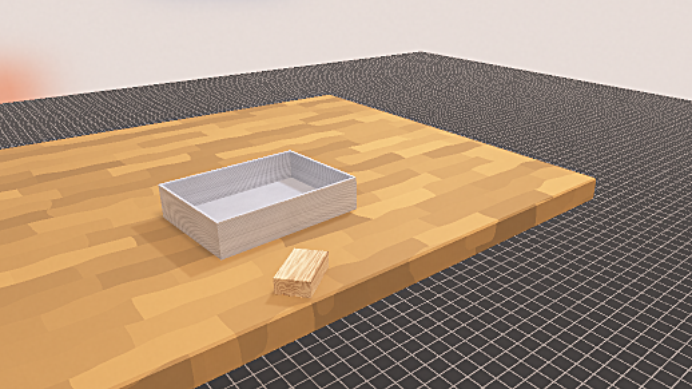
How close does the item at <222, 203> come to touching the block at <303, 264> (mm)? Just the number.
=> 50
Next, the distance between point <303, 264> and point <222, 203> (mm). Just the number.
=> 183
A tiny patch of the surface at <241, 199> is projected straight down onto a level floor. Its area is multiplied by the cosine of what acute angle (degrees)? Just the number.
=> 2
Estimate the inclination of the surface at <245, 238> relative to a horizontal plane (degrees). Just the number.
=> 90
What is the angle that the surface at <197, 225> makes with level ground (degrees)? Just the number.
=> 90
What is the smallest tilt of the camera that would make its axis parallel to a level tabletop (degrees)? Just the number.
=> 23
